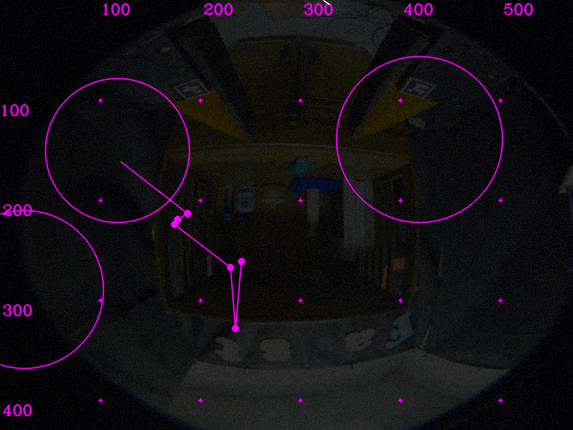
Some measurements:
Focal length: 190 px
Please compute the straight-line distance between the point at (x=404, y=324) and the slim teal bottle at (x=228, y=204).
around 150.1 centimetres

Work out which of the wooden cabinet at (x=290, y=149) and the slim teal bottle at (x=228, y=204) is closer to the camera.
the wooden cabinet

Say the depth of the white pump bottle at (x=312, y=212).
around 64.3 centimetres

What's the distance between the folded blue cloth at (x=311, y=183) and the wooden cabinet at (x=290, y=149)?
around 21.7 centimetres

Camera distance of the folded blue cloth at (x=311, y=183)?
around 55.3 centimetres

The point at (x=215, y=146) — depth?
around 33.4 centimetres

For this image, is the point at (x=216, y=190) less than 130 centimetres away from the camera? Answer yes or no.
yes

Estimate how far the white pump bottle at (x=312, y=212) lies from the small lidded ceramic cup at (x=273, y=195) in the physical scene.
around 14.5 centimetres

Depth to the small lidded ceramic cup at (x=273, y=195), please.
around 61.4 centimetres

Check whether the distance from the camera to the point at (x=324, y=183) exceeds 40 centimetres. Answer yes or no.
yes

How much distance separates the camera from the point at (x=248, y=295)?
around 47.2 centimetres

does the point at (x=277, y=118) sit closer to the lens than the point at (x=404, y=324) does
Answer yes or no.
yes

